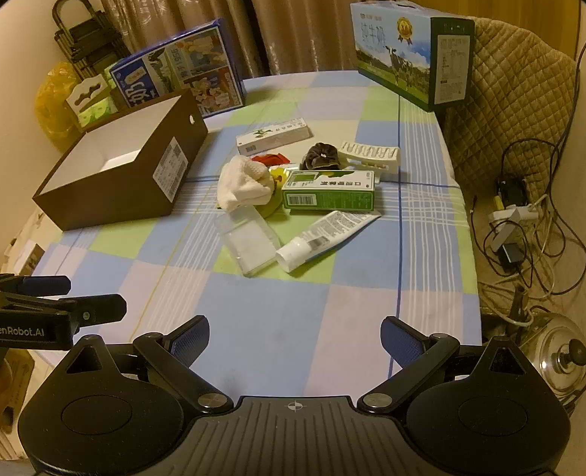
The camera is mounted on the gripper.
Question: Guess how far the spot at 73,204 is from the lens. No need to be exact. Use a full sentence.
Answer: The distance from the camera to the spot at 73,204 is 42 centimeters.

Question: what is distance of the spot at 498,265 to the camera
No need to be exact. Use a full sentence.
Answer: The spot at 498,265 lies at roughly 58 centimeters from the camera.

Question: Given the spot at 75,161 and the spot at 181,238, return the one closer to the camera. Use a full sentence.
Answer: Comparing the spot at 75,161 with the spot at 181,238, the nearer to the camera is the spot at 181,238.

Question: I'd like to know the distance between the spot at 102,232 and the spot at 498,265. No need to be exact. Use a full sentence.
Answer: As the crow flies, the spot at 102,232 to the spot at 498,265 is 91 centimeters.

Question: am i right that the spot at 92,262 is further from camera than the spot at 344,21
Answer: No

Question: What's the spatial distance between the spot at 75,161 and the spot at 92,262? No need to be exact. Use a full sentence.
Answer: The distance from the spot at 75,161 to the spot at 92,262 is 32 centimeters.

